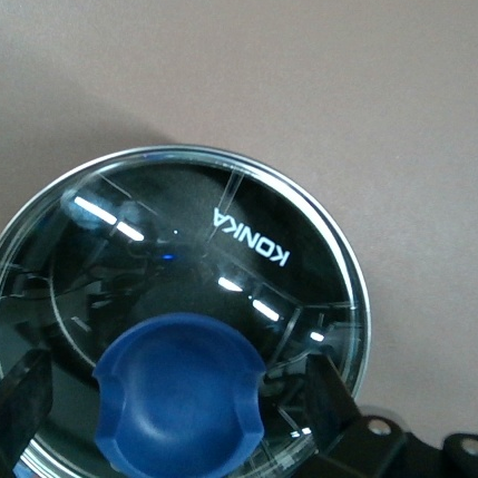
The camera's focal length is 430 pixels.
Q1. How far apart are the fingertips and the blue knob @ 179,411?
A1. 2.3 cm

